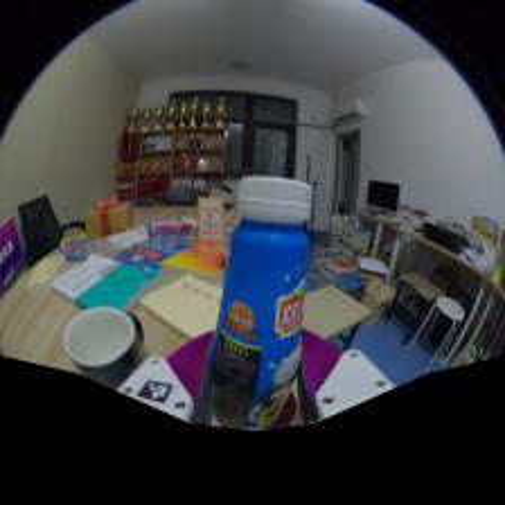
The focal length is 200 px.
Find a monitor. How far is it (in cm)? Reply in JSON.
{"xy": [388, 208], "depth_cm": 190.0}
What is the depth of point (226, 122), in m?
2.813
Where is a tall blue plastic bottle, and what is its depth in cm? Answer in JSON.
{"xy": [267, 294], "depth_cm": 8.3}
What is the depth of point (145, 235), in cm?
69.1
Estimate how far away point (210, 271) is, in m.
0.433
